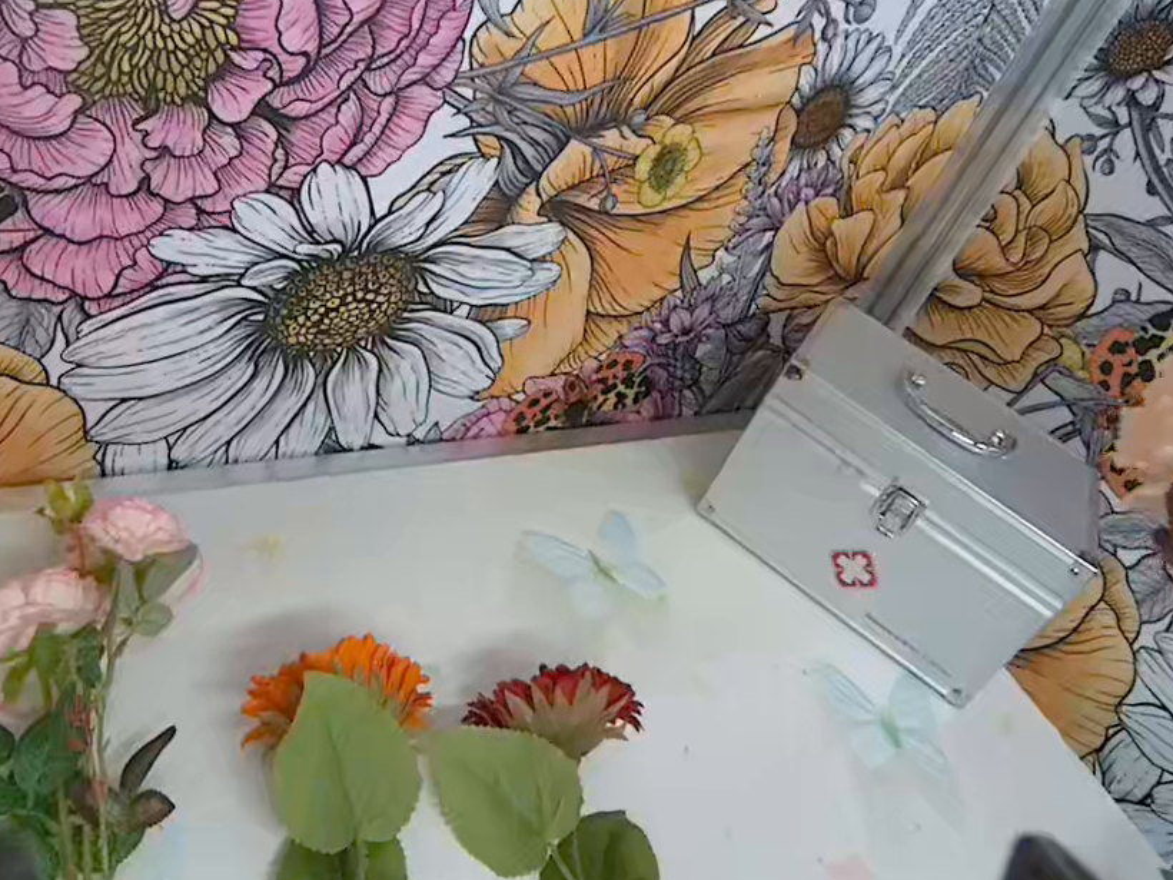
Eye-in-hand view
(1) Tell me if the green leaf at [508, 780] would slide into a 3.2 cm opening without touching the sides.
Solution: No.
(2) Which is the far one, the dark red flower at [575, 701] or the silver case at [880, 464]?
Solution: Comparing the silver case at [880, 464] and the dark red flower at [575, 701], the more distant object is the silver case.
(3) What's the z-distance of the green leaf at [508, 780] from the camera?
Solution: From where the picture was taken, the green leaf at [508, 780] is about 54.4 cm away.
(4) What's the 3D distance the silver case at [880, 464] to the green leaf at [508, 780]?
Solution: Measured in 3D, the distance from the silver case at [880, 464] to the green leaf at [508, 780] is 36.6 cm.
